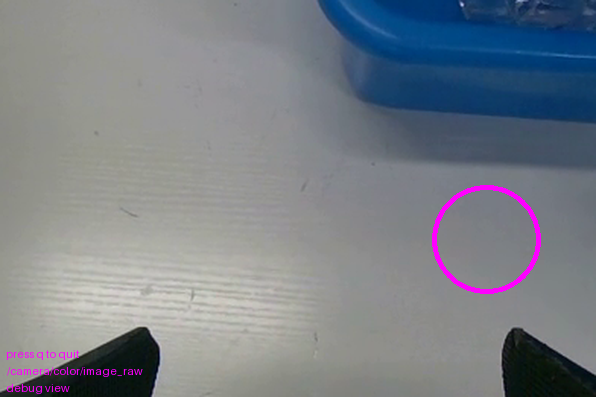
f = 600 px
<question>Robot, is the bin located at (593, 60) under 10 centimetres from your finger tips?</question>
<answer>No</answer>
